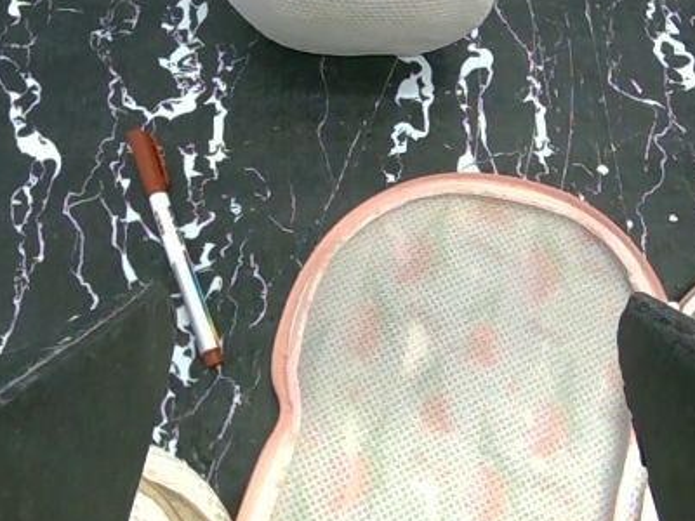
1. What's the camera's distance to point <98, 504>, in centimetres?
12.1 centimetres from the camera.
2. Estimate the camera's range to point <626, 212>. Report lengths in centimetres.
It's roughly 42.0 centimetres from the lens.
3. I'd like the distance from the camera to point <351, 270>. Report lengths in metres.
It's roughly 0.405 metres from the lens.
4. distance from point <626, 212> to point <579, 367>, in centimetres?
The distance is about 9.7 centimetres.
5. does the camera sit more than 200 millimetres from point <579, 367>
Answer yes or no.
yes
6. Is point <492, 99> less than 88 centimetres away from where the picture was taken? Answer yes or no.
yes
